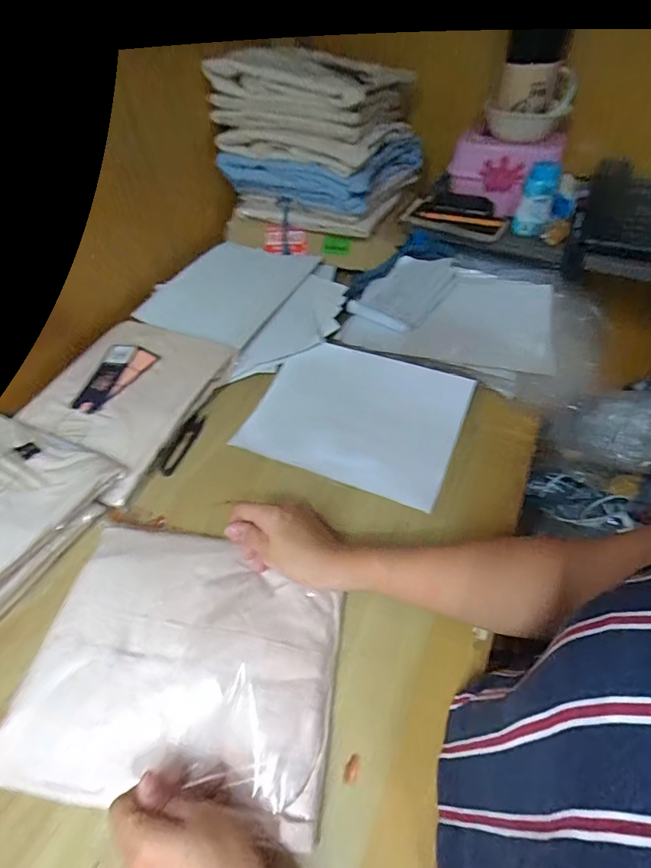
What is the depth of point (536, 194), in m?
0.68
